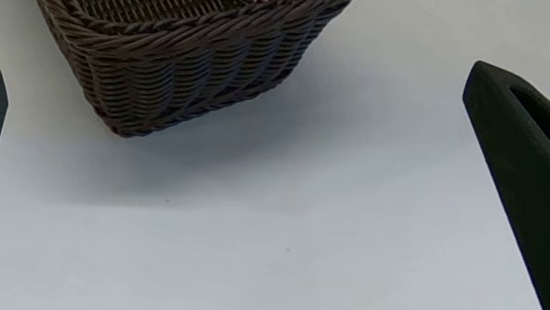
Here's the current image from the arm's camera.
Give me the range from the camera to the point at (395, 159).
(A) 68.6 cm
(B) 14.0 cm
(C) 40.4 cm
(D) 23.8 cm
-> C
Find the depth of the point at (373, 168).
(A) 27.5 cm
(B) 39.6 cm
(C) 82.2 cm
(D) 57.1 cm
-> B
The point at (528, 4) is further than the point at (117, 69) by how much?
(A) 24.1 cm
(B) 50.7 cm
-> A
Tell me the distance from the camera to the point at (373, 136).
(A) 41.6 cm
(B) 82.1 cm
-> A
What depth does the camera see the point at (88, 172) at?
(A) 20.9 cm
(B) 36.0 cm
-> B
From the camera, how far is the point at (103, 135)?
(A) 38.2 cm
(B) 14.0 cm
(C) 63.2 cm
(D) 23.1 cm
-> A
